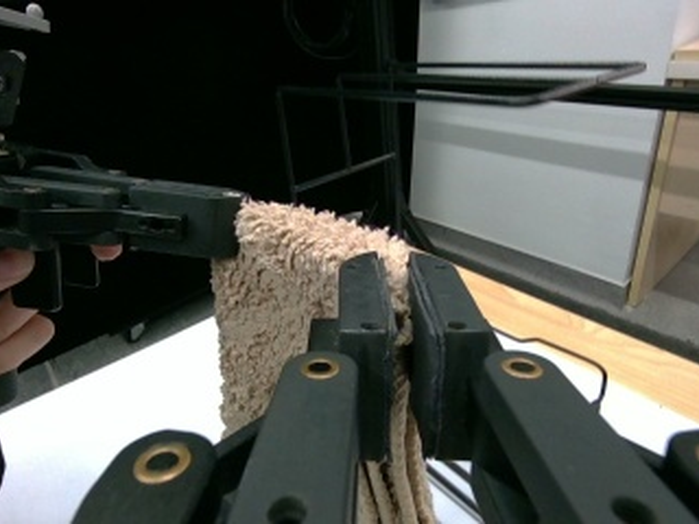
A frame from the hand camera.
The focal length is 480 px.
How far is the spot at pixel (453, 206) beyond the spot at pixel (376, 188) as seen from the camera? Report lengths in feet. Leave out the unit.
Answer:
0.8
Please compute the straight-line distance between the spot at pixel (588, 256) and the towel at (295, 295). Report lengths in feet. Leave out the unit.
Answer:
5.0
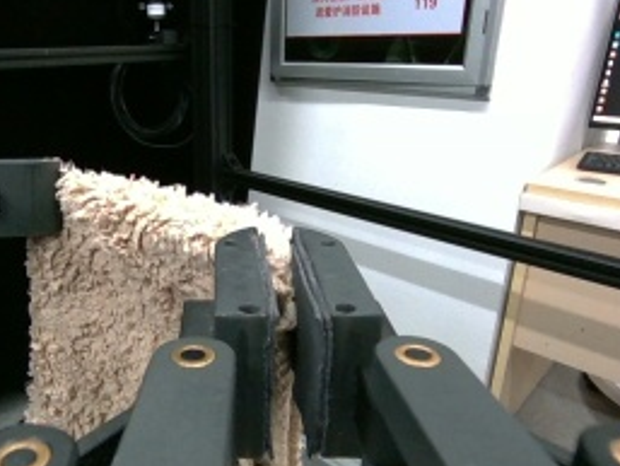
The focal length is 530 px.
How far is the spot at pixel (447, 322) beyond the towel at (117, 300) as seen from the camera? Report lengths in feet. Leave out the unit.
Answer:
4.2
Please compute the straight-line distance between the towel at (117, 300) and the spot at pixel (447, 322). Report lengths in feet. Leave out the unit.
Answer:
4.5
